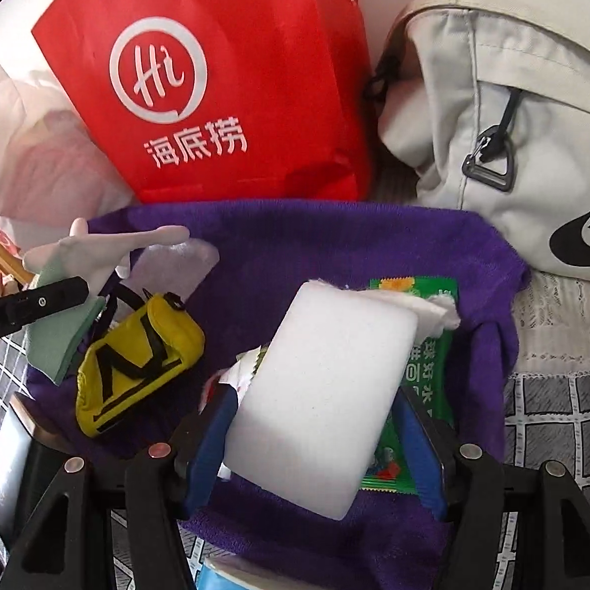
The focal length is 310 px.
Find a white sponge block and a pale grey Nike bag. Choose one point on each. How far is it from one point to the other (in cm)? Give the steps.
White sponge block: at (304, 432), depth ≈ 9.5 cm
Pale grey Nike bag: at (521, 117), depth ≈ 11.3 cm
Gap in the image plane ≈ 18.5 cm
Depth gap = 11.3 - 9.5 = 1.8 cm
Distance = sqrt(gap in the image plane^2 + depth gap^2) = sqrt(18.5^2 + 1.8^2) = 18.6 cm
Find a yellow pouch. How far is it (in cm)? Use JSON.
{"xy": [160, 342], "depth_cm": 17.9}
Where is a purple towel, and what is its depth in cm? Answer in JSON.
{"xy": [382, 553], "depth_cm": 10.1}
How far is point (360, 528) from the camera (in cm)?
12.1
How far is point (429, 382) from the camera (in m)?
0.143
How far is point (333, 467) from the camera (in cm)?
9.0
